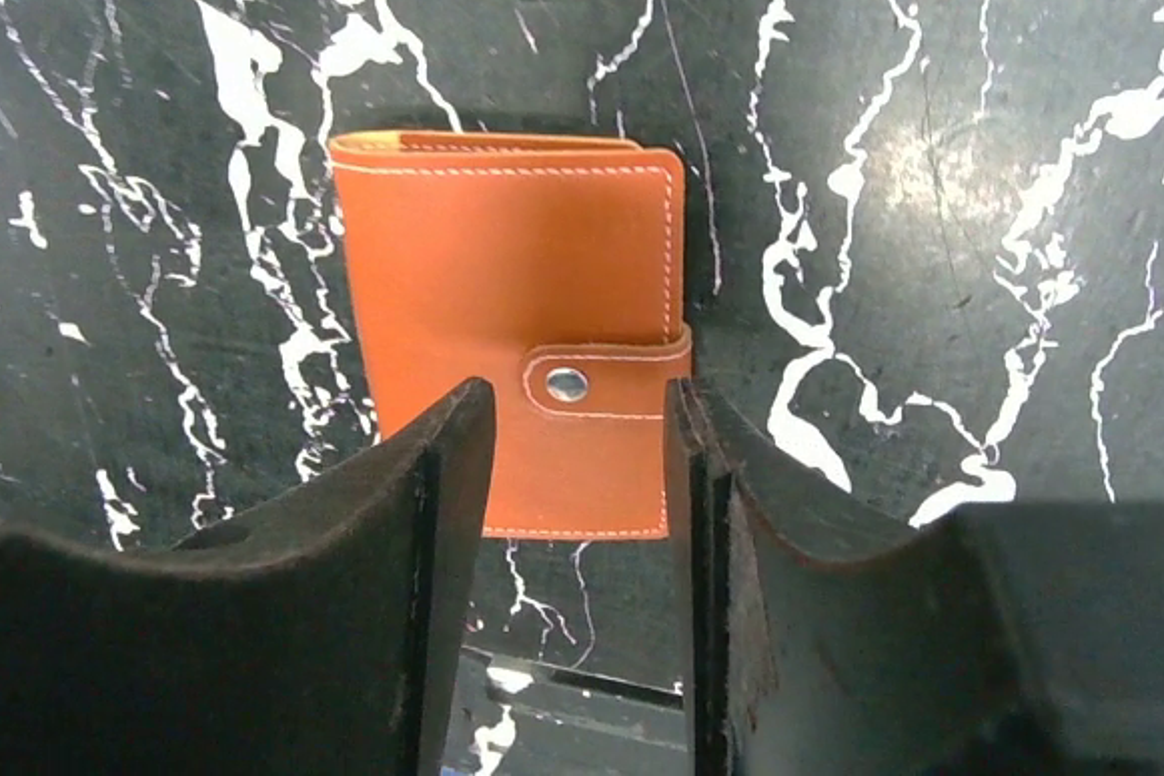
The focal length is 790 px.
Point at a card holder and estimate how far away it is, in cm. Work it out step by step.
Position in the image: (513, 259)
Endpoints: (359, 334), (690, 334)
Size in pixels = 690 - 359 = 331 px
Physical size ≈ 7.8 cm
Depth = focal length · physical size / size in pixels = 790 · 7.8 / 331 = 18.6 cm
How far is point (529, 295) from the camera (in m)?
0.176
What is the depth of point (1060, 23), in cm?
15.0
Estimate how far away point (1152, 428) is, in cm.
18.4
